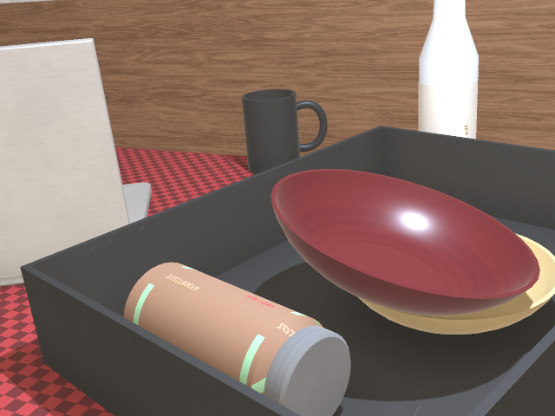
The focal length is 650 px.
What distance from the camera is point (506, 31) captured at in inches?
36.55

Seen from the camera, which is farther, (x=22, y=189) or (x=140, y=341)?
(x=22, y=189)

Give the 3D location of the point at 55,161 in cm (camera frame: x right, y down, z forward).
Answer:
(-17.7, -3.7, 52.1)

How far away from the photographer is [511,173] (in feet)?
1.952

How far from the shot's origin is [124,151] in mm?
956

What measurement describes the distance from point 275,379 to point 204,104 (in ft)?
3.015

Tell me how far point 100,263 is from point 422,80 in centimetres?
38.5

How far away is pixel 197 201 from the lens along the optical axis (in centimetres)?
51.8

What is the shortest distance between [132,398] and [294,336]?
0.102 meters

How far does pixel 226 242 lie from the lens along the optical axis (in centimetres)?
55.1

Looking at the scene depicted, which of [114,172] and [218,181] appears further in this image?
[218,181]

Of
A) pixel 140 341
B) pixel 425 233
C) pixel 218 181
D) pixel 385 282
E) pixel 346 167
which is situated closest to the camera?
pixel 140 341

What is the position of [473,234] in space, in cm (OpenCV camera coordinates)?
(14.8, 2.0, 49.1)

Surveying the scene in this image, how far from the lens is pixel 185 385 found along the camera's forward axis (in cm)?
31.9

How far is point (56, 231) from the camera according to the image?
0.551 metres

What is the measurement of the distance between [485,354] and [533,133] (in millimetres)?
629

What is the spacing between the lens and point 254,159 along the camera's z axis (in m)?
0.799
